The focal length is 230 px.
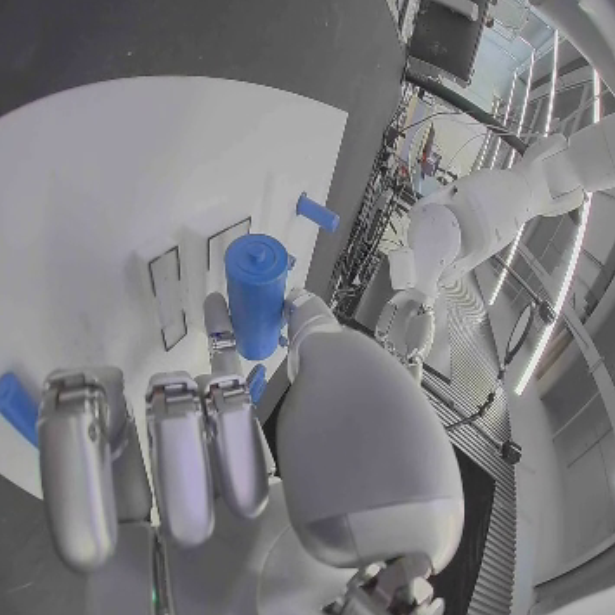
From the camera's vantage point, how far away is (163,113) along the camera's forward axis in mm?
81

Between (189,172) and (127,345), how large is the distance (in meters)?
0.086

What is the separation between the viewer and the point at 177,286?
12.2 cm

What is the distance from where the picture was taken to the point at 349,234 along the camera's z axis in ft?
2.066

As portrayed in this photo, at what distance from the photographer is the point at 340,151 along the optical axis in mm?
300

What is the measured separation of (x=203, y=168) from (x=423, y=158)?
1051 millimetres

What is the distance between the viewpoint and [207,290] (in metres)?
0.152

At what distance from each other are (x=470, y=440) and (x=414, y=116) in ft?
4.600

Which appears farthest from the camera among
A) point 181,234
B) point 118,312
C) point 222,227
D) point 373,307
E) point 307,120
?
point 373,307

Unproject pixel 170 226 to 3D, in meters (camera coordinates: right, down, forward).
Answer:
(-0.072, -0.037, 0.111)

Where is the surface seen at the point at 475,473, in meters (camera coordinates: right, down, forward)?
(1.051, 0.759, 1.070)

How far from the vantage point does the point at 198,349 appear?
176 millimetres

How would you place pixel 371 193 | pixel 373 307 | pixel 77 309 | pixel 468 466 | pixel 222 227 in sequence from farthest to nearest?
pixel 468 466 > pixel 373 307 > pixel 371 193 > pixel 222 227 > pixel 77 309

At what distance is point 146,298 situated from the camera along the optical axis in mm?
112

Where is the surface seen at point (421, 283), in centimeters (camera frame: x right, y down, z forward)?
(16.4, -3.1, 31.8)

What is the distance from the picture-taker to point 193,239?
0.129m

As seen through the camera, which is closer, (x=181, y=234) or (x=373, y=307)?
(x=181, y=234)

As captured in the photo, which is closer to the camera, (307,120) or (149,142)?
(149,142)

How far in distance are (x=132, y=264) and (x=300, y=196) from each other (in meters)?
0.171

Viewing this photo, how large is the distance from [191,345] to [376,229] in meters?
0.689

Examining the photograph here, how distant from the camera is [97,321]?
85mm

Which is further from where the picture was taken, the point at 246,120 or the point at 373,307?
the point at 373,307

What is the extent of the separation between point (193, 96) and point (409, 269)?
302 mm
